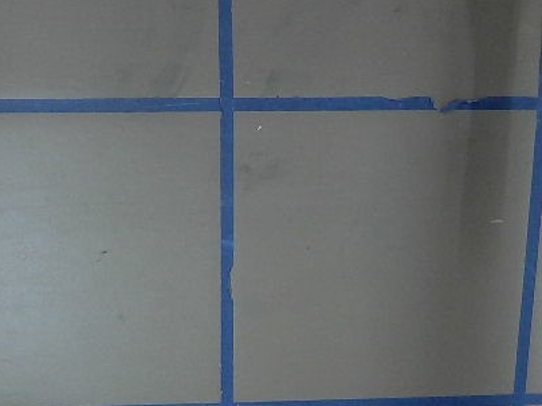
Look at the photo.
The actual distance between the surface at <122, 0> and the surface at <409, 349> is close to 34.1 centimetres.
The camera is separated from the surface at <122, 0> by 43.4 centimetres.
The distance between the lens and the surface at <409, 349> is 49.8 centimetres.
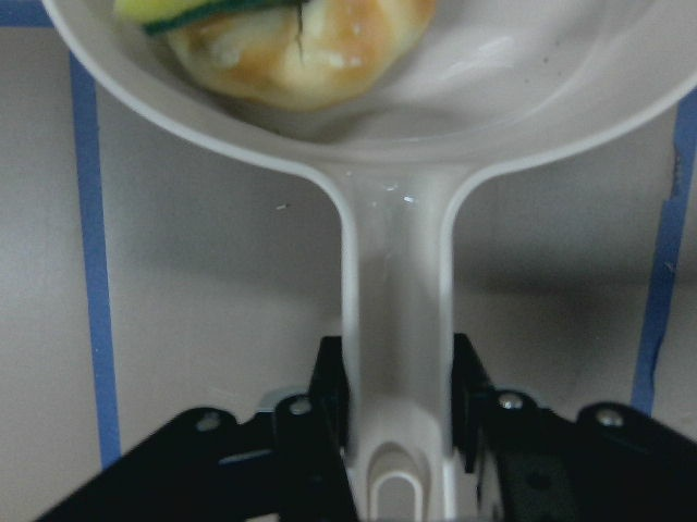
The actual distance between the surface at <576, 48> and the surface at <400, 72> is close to 6.3 centimetres.
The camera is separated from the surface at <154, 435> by 10.1 centimetres.
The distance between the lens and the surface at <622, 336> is 21.2 centimetres.
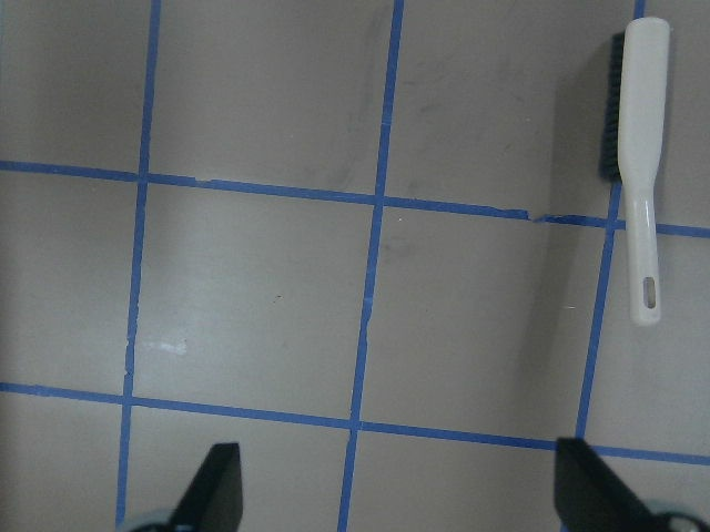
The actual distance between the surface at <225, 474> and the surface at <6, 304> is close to 53.6 centimetres.
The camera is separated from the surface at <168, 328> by 54.2 centimetres.
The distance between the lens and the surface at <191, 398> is 54.9 centimetres.
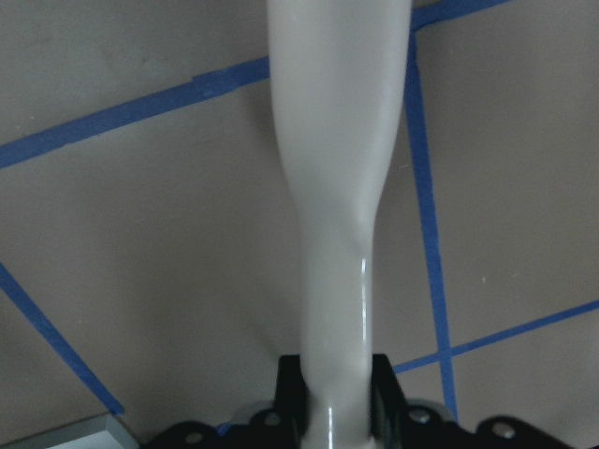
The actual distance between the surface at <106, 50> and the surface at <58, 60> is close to 2.0 centimetres.
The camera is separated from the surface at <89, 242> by 23.0 centimetres.
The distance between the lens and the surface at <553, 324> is 33.6 centimetres.
